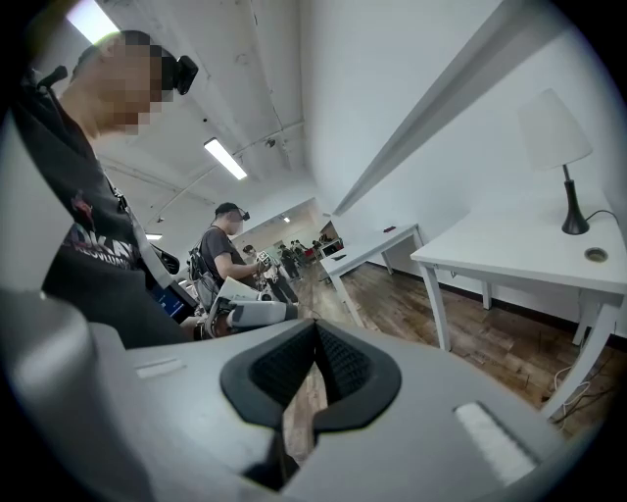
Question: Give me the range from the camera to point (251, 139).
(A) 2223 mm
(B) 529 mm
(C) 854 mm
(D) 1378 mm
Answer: (A) 2223 mm

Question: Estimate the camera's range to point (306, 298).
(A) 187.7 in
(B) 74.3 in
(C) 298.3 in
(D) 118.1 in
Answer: (D) 118.1 in

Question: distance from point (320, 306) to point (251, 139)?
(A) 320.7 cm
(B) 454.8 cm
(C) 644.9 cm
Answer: (A) 320.7 cm

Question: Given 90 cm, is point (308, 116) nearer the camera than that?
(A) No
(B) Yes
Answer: (A) No

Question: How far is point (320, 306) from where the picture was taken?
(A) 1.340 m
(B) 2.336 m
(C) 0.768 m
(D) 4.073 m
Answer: (B) 2.336 m

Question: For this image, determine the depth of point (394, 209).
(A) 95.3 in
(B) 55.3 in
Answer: (B) 55.3 in

